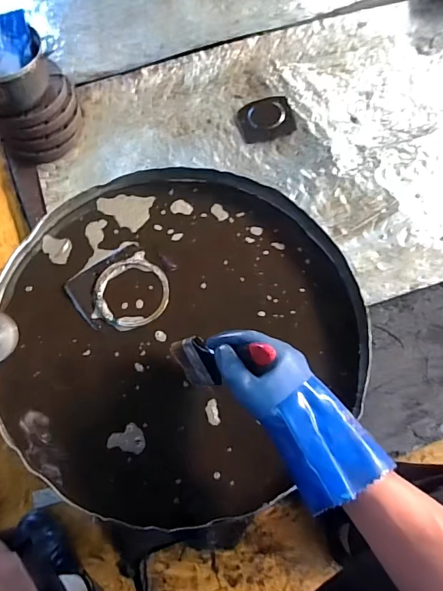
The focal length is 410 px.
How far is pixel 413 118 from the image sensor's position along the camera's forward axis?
1.392 m

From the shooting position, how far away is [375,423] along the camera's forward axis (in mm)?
961

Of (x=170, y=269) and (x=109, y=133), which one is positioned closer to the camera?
(x=170, y=269)

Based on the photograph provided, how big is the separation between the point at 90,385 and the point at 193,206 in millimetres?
355

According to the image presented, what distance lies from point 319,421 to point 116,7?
5.892 ft

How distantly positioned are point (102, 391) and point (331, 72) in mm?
1345

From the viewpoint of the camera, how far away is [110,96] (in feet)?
4.469

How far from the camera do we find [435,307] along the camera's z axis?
3.620 ft

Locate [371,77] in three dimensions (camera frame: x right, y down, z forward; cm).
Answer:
(47.9, -70.7, 147.7)

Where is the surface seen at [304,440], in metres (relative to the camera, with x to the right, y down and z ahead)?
(0.078, 0.142, 0.409)

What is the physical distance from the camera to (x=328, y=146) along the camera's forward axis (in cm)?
131.2

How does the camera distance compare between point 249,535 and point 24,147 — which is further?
point 24,147

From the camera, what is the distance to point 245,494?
20.94 inches

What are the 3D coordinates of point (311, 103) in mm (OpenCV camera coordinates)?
(268, -596, 1380)

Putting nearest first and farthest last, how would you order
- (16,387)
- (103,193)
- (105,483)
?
(105,483) → (16,387) → (103,193)

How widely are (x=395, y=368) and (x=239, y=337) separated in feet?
2.180

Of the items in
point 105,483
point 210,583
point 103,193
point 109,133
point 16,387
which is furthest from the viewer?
point 109,133

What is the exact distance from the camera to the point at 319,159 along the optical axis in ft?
4.226

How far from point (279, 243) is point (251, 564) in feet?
2.172

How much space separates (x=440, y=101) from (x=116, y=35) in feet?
3.702

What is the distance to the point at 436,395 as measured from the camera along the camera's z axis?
1015mm

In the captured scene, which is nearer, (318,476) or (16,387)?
(318,476)

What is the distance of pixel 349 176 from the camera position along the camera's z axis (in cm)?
125.5
